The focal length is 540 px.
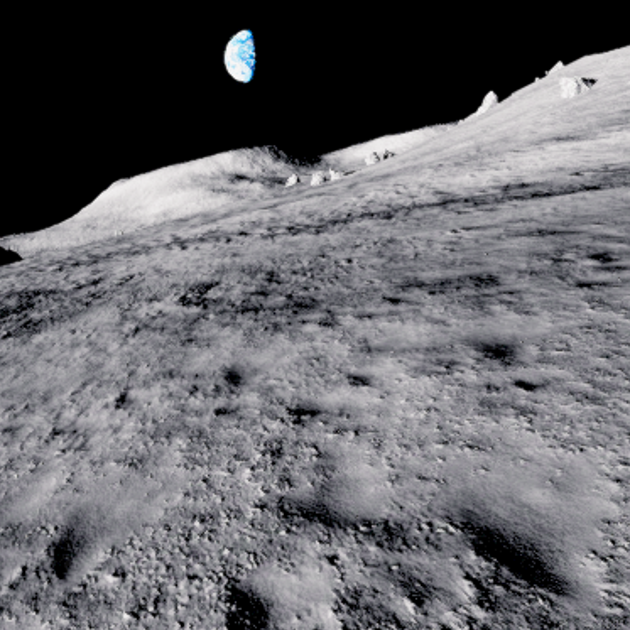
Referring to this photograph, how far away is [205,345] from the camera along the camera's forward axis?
11.6 metres

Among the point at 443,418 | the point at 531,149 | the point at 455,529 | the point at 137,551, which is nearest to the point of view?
the point at 455,529

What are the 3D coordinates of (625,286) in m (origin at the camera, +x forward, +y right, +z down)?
(9.13, 5.19, -0.51)

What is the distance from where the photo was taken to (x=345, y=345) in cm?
947

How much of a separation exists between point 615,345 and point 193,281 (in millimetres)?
16864

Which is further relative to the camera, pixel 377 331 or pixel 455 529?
pixel 377 331

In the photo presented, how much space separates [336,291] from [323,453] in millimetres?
7984

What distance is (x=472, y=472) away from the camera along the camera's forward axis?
511 cm

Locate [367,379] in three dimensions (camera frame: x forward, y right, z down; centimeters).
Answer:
(780, 74, 89)

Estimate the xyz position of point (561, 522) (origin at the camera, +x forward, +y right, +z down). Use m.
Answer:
(4.24, 1.86, 1.56)

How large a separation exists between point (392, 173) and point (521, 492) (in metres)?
58.1

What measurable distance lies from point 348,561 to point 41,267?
62.5m

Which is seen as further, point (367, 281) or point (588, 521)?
point (367, 281)

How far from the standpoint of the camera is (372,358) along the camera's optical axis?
8529 millimetres

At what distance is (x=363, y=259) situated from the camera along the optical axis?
56.9ft

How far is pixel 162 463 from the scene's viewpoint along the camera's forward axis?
22.0 ft

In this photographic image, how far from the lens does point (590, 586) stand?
363cm

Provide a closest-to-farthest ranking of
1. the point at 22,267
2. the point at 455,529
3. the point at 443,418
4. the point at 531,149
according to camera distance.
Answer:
the point at 455,529 → the point at 443,418 → the point at 531,149 → the point at 22,267

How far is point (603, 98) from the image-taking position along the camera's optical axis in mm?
51794

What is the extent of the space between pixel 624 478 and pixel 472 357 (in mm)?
3257

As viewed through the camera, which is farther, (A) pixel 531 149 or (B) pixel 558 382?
(A) pixel 531 149

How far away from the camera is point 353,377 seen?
7.98m

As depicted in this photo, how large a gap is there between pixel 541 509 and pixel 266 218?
44.9 metres
